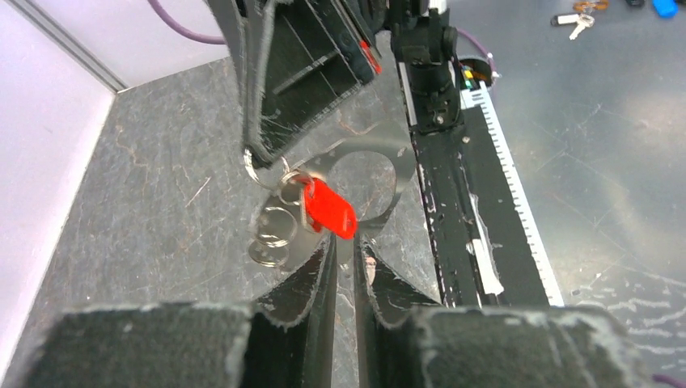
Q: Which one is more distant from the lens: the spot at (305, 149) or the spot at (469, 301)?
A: The spot at (305, 149).
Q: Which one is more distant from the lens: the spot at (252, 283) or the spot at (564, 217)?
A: The spot at (252, 283).
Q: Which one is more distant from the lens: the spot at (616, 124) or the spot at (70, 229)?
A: The spot at (70, 229).
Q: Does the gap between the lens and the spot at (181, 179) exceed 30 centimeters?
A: Yep.
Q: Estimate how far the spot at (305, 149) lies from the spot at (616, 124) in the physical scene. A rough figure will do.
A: Around 46 centimeters.
